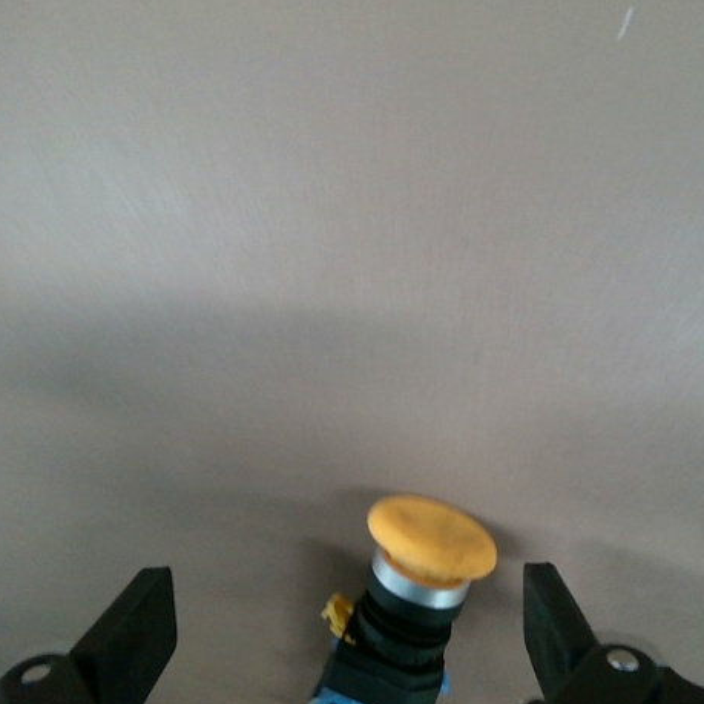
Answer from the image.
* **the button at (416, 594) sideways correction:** 1.9 cm to the right
